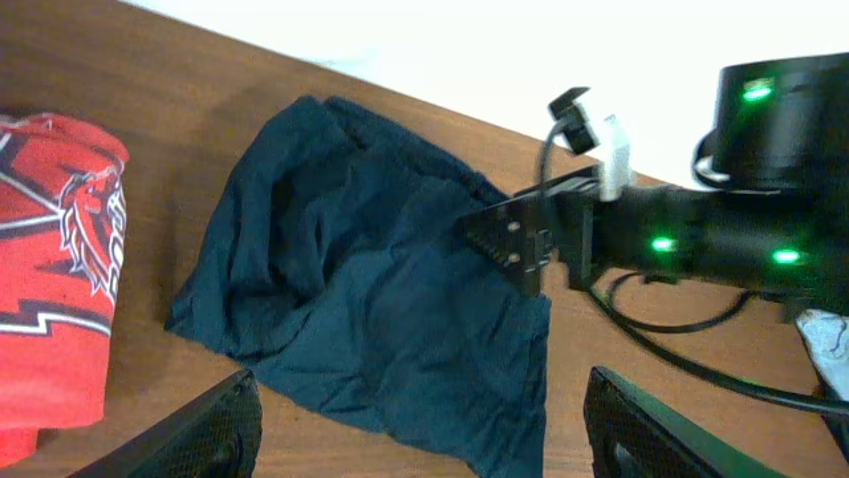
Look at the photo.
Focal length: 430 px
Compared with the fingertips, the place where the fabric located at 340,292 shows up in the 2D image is higher.
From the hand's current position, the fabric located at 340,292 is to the left.
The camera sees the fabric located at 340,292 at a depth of 31 centimetres.
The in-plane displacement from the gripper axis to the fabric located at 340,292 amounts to 6 centimetres left and 10 centimetres down.
